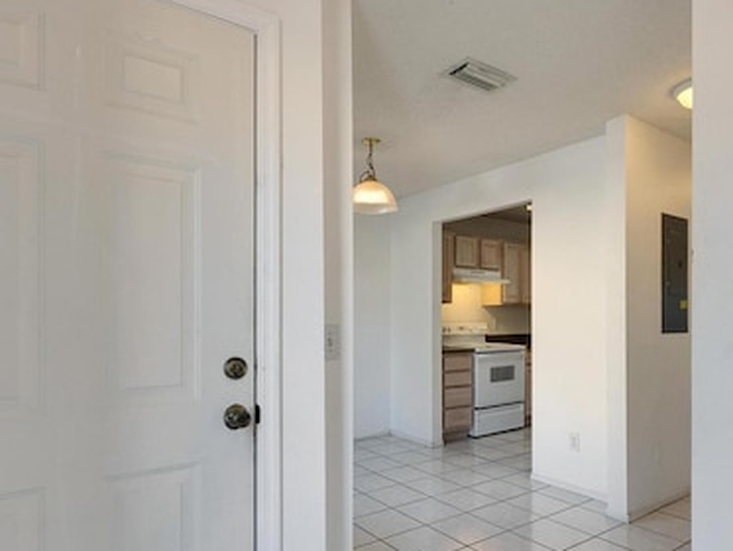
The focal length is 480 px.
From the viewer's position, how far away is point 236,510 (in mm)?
1374

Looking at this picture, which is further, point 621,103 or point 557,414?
point 557,414

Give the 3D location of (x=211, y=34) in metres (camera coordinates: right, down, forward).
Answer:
(-0.44, -0.68, 1.44)

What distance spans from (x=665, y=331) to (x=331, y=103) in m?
2.72

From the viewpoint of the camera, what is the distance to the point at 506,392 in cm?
520

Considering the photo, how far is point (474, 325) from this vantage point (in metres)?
5.89

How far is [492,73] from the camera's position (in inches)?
96.3

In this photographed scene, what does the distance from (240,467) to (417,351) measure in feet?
11.6

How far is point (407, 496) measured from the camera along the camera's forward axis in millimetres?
3352

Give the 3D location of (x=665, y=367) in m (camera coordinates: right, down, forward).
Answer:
(1.99, 0.62, 3.14)

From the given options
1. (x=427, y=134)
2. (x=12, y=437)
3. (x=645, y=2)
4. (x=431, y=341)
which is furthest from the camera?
(x=431, y=341)

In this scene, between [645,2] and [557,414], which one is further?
[557,414]

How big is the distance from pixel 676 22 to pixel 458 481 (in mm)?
3161

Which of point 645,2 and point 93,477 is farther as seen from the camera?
point 645,2

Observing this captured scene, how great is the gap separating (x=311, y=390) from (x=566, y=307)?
2574 millimetres

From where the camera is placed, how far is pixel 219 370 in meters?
1.38

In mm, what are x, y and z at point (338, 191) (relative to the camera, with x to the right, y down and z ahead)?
(-98, -301, 1818)

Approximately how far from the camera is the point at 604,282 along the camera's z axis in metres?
3.26

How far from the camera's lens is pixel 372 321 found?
16.6 feet

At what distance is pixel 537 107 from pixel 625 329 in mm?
1445

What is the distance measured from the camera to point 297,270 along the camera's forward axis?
1.52 m

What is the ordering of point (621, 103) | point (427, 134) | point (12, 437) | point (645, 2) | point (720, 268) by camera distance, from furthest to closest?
1. point (427, 134)
2. point (621, 103)
3. point (645, 2)
4. point (720, 268)
5. point (12, 437)

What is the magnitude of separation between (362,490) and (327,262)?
7.79 feet
